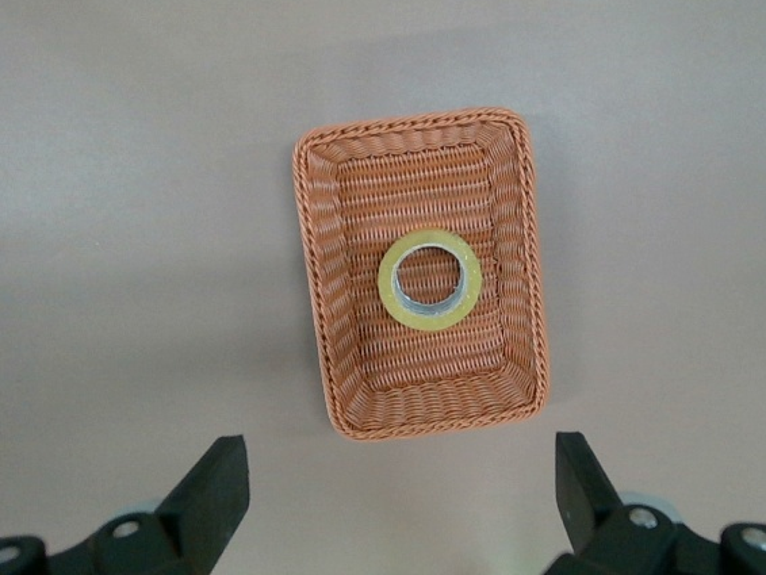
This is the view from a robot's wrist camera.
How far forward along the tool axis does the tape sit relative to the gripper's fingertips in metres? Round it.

Estimated 0.42 m.

